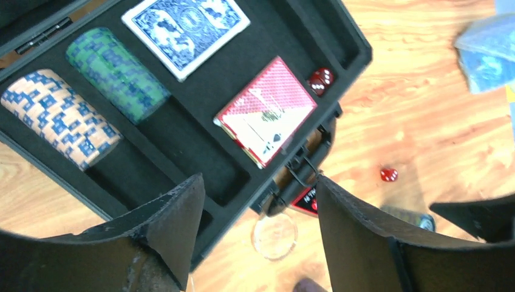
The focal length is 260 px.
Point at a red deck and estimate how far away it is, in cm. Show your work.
Position in the image: (268, 109)
Edge pixels: (245, 88), (292, 134)
Apparent span = √((292 - 245)² + (134 - 88)²) = 66 px
Physical span ≈ 6.5 cm
Distance = focal length × physical span / apparent span = 260 × 6.5 / 66 = 25.6 cm
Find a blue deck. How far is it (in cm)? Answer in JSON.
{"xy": [184, 27], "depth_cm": 22.3}
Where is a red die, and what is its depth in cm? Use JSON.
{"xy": [317, 82], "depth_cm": 29.5}
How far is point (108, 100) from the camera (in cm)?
20.4
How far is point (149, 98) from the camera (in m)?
0.201
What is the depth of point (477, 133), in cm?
51.2
